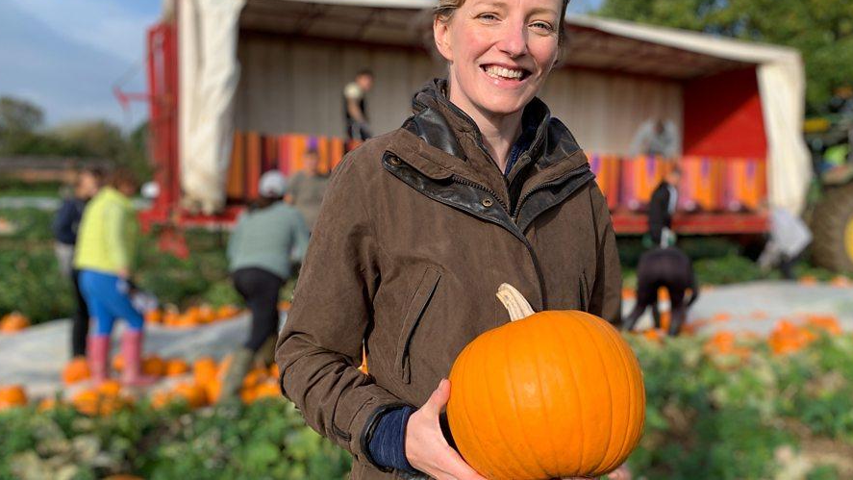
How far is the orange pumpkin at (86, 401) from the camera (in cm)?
373.6
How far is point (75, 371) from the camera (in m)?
5.031
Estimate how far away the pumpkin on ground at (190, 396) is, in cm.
429.7
